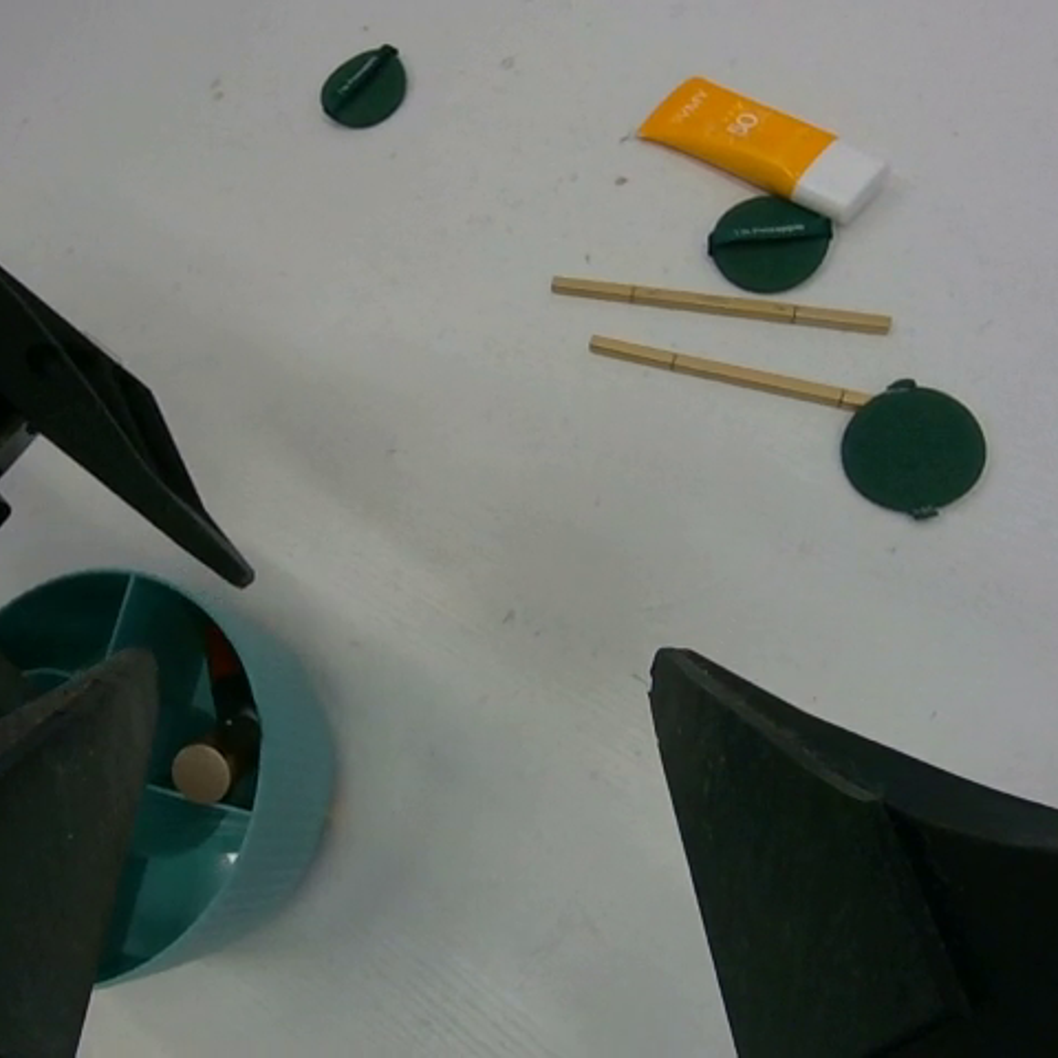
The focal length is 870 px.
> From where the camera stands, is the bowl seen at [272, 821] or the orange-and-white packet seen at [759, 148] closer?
The bowl is in front.
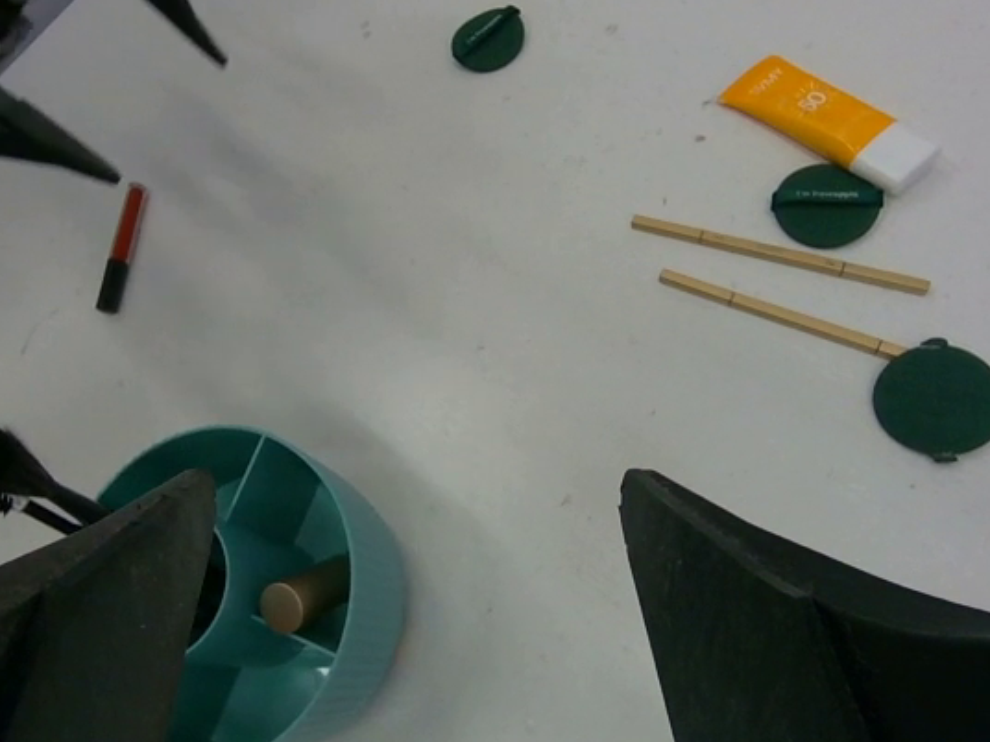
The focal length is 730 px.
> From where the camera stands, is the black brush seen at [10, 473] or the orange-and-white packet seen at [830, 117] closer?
The black brush is in front.
